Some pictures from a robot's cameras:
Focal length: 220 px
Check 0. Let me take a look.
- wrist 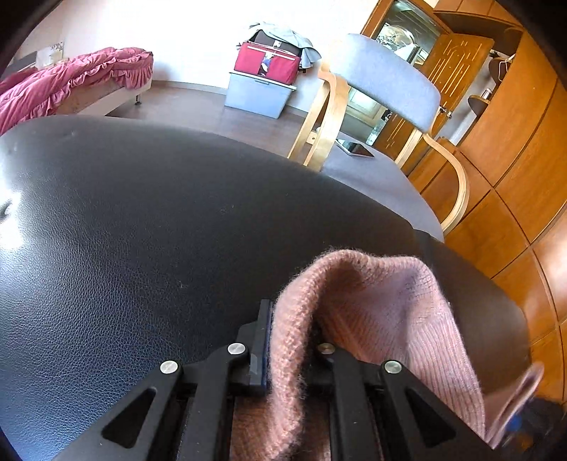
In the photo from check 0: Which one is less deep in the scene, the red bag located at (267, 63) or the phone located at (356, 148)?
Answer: The phone.
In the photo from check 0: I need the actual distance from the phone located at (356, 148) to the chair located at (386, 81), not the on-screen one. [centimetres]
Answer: 31.8 cm.
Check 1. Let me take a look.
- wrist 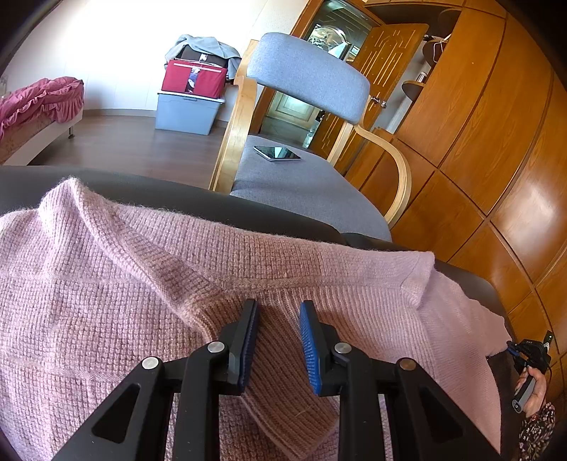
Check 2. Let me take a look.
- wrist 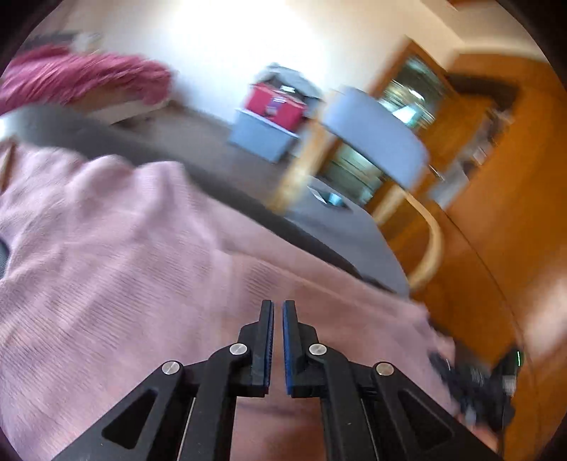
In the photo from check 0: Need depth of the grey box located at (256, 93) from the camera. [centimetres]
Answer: 149.9 cm.
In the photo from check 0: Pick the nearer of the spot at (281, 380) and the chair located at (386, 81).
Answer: The spot at (281, 380).
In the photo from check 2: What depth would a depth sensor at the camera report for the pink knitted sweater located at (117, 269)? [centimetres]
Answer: 11.8 cm.
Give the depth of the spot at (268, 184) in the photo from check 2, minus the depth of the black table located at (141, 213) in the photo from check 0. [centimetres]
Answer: 146.5 cm.
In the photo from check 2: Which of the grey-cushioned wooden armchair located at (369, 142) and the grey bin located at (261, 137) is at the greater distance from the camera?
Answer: The grey bin.
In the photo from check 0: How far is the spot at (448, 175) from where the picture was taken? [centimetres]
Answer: 97.9 cm.
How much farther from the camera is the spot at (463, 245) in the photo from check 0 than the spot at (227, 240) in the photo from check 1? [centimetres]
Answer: 70.6 cm.
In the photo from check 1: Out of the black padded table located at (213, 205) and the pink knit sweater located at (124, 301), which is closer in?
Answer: The pink knit sweater.
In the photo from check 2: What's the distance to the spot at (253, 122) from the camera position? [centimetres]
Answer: 165.5 cm.
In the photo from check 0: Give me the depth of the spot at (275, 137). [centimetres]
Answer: 149.2 cm.
